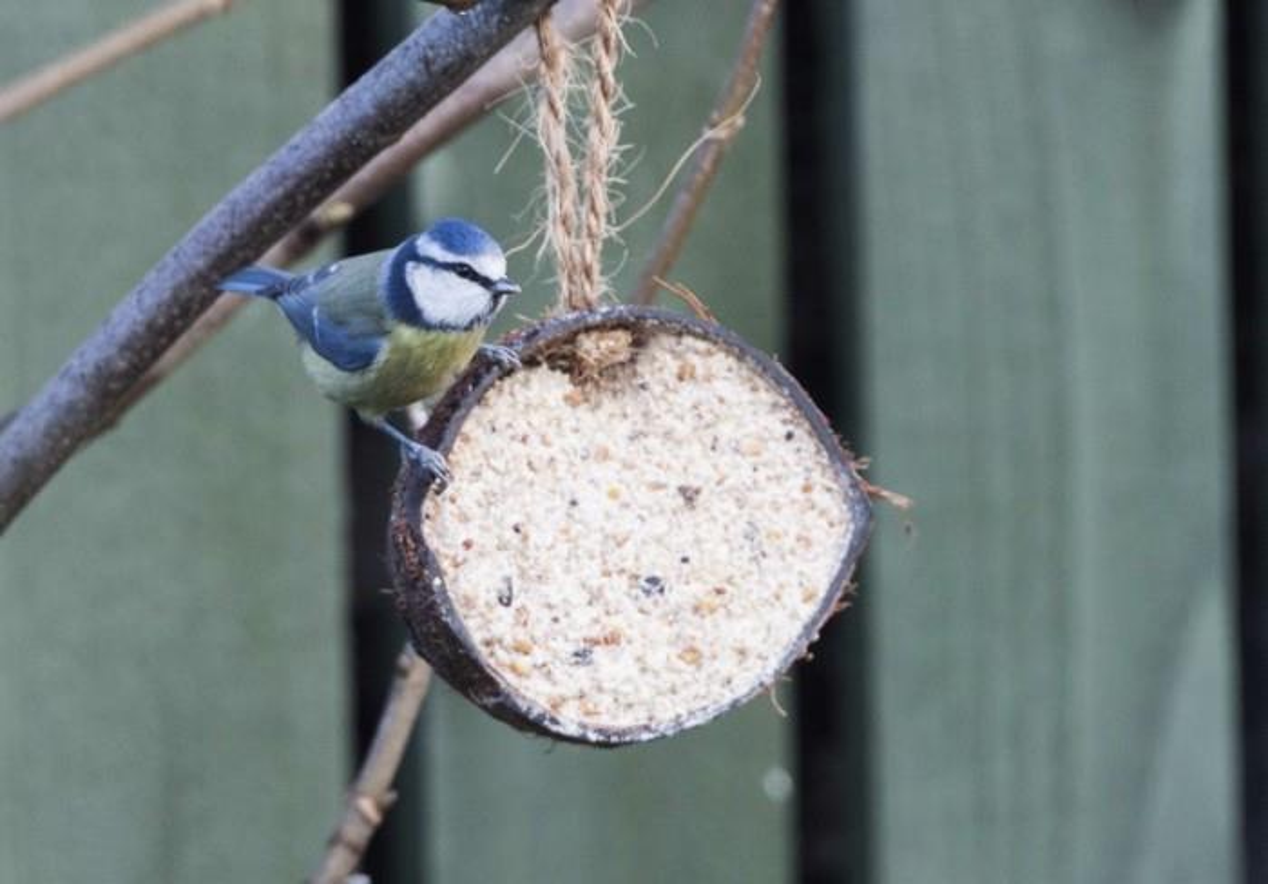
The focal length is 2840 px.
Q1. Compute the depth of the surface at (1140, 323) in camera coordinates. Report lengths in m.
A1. 0.947m or so.

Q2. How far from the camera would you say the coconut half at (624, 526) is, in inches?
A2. Maybe 28.2in.

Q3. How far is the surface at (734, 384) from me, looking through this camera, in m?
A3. Approximately 0.716m.

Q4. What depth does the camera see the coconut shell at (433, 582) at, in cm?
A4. Approximately 66.1cm.

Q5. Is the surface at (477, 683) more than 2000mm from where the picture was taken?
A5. No

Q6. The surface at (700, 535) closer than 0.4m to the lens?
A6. No

